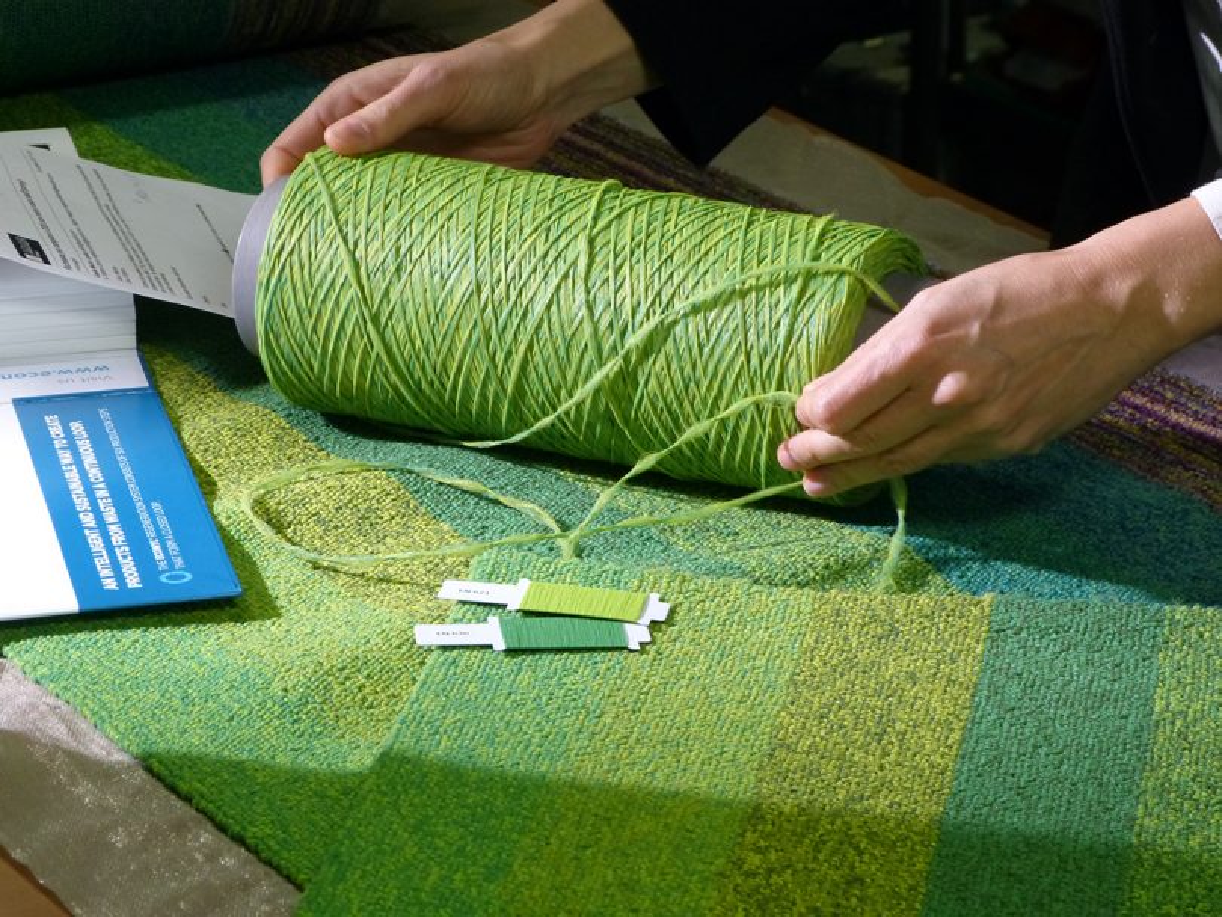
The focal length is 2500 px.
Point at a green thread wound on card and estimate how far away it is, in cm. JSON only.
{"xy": [561, 634], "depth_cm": 98.8}
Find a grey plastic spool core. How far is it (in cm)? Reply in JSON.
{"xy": [252, 263], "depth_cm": 113.4}
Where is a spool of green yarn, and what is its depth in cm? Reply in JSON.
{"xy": [555, 308], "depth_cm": 108.2}
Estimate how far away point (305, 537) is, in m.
1.075
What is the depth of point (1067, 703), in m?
0.959
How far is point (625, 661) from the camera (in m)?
0.975
